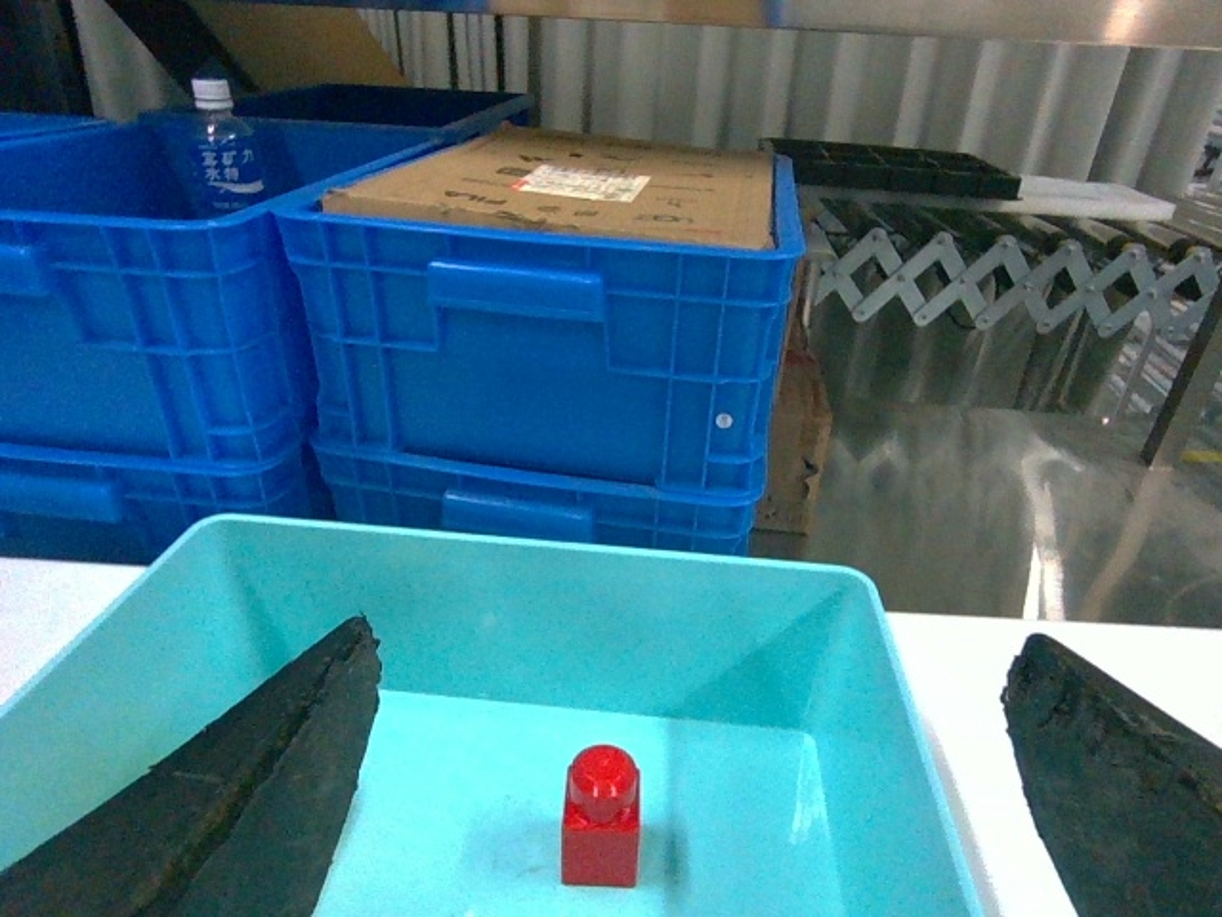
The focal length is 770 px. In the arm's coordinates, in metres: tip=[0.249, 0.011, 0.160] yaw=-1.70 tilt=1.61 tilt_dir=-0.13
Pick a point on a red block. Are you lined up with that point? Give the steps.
Red block: at (600, 820)
Going straight down, the gripper lands: below the image
Error right in the image: about -0.014 m
Error up in the image: about 0.119 m
Image right, in the arm's axes = (cos(yaw), sin(yaw)) = (cos(-1.70), sin(-1.70)) = (-0.129, -0.992)
Image up, in the arm's axes = (-sin(yaw), cos(yaw)) = (0.992, -0.129)
Move = error right * image right + error up * image up = -0.014 * (-0.129, -0.992) + 0.119 * (0.992, -0.129) = (0.120, -0.001) m
New position = tip + move = (0.249, 0.011) + (0.120, -0.001) = (0.369, 0.010) m
Distance to move = sqrt(0.120^2 + (-0.001)^2) = 0.120 m
Lined up (within 0.02 m)? 0.120 >= 0.02, so no
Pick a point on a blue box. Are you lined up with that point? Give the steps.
Blue box: at (230, 574)
Going straight down, the gripper lands: below the image
Error right in the image: about -0.197 m
Error up in the image: about 0.219 m
Image right, in the arm's axes = (cos(yaw), sin(yaw)) = (cos(-1.70), sin(-1.70)) = (-0.129, -0.992)
Image up, in the arm's axes = (-sin(yaw), cos(yaw)) = (0.992, -0.129)
Move = error right * image right + error up * image up = -0.197 * (-0.129, -0.992) + 0.219 * (0.992, -0.129) = (0.243, 0.167) m
New position = tip + move = (0.249, 0.011) + (0.243, 0.167) = (0.492, 0.178) m
Distance to move = sqrt(0.243^2 + 0.167^2) = 0.295 m
Lined up (within 0.02 m)? 0.295 >= 0.02, so no
